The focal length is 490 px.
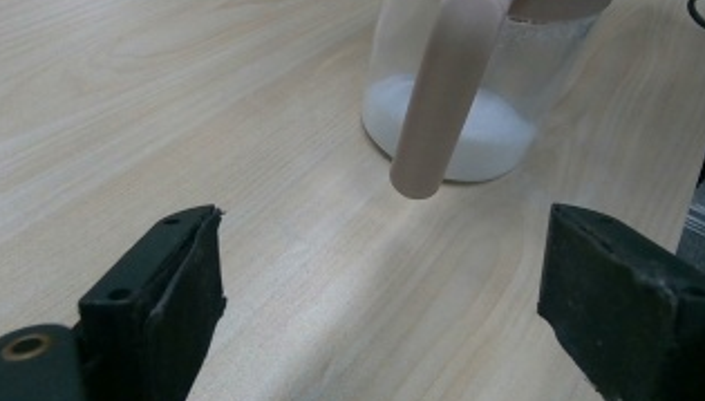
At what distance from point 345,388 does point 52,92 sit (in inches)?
7.14

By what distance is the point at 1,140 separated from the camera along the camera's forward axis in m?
0.19

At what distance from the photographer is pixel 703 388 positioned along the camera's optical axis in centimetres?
6.9

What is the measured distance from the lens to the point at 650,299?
0.234 feet

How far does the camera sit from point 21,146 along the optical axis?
0.622 ft

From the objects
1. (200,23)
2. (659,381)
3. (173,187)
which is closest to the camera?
(659,381)

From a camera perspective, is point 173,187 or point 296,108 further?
point 296,108

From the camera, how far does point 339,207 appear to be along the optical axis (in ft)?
0.63

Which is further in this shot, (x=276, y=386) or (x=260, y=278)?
(x=260, y=278)

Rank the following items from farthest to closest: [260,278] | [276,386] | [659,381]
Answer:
[260,278]
[276,386]
[659,381]

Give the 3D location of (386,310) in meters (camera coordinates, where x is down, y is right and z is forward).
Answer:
(0.037, 0.011, 0.165)

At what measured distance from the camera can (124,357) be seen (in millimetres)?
64

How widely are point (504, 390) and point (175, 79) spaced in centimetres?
19.4

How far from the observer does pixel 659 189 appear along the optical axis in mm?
227

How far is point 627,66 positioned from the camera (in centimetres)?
30.3

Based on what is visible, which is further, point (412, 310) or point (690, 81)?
point (690, 81)

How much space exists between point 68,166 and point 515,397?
0.593 feet

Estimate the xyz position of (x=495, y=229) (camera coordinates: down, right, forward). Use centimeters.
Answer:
(1.2, 5.7, 19.6)

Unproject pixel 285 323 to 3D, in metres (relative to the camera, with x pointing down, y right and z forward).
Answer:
(0.040, -0.022, 0.156)

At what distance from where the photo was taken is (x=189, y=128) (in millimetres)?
210

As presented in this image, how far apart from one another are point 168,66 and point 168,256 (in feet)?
0.62

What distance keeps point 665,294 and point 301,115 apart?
18.0 centimetres

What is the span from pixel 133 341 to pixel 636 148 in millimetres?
255
